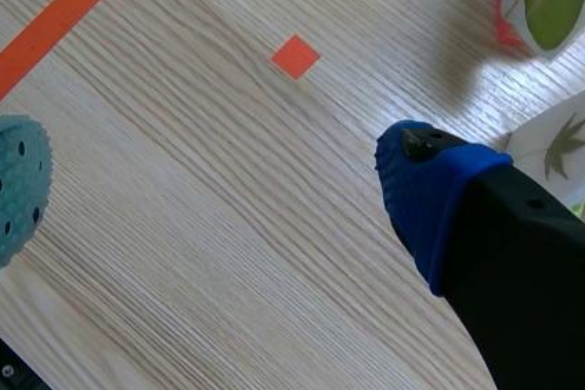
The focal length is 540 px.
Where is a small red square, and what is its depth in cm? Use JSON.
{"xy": [298, 56], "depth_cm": 31.0}
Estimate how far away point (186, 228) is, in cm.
28.7
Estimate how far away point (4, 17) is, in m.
0.308
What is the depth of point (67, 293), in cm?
27.7
